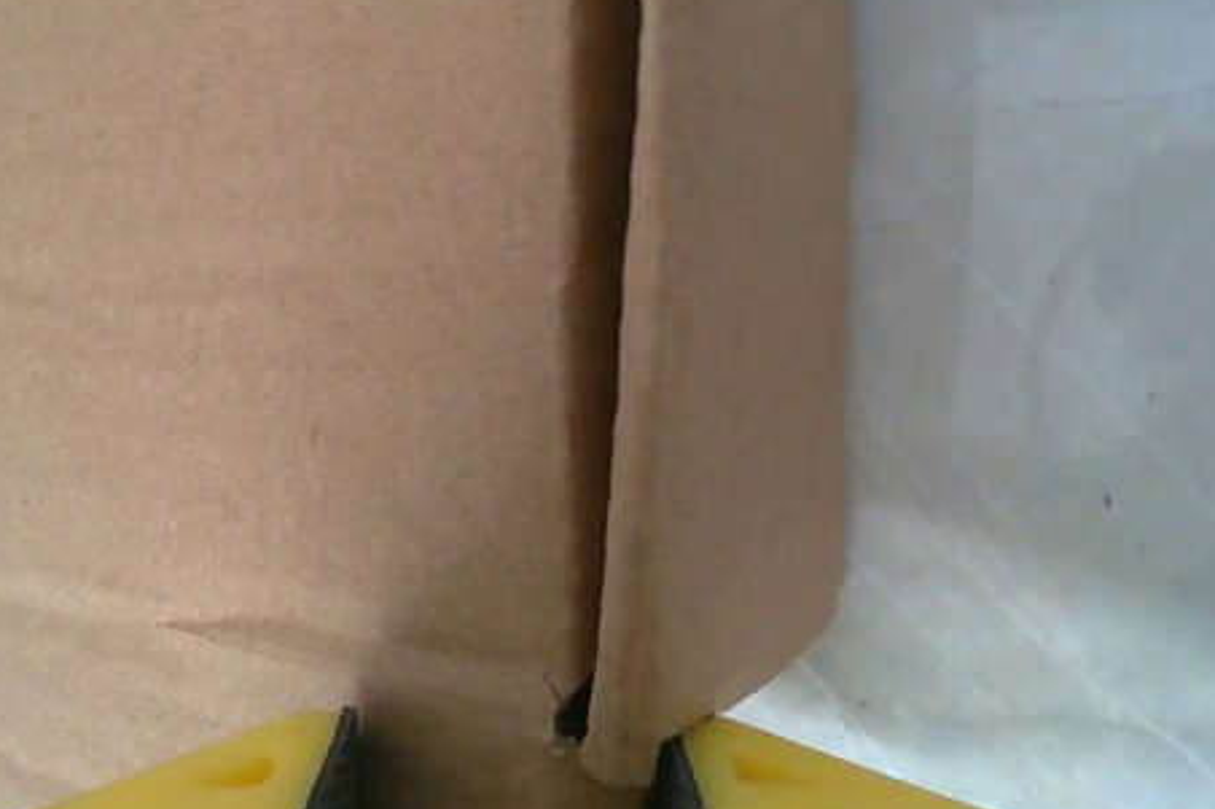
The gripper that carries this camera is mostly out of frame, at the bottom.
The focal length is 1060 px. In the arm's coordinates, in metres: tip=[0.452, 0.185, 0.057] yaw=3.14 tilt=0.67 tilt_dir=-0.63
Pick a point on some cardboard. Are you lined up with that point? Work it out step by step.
Cardboard: pixel (181, 296)
Going straight down, the gripper lands at: (504, 772)
Offset right in the picture ≈ -0.040 m
Offset up in the picture ≈ 0.042 m
Picture right, in the arm's axes = (cos(yaw), sin(yaw)) = (cos(3.14), sin(3.14)) = (-1.000, 0.002)
Picture up, in the arm's axes = (-sin(yaw), cos(yaw)) = (-0.002, -1.000)
Move = offset right · picture right + offset up · picture up = -0.040 · (-1.000, 0.002) + 0.042 · (-0.002, -1.000) = (0.040, -0.042) m
New position = tip + move = (0.452, 0.185) + (0.040, -0.042) = (0.492, 0.143) m
Distance to move = √(0.040² + (-0.042)²) = 0.058 m
Lined up (within 0.02 m)? 0.058 ≥ 0.02, so no
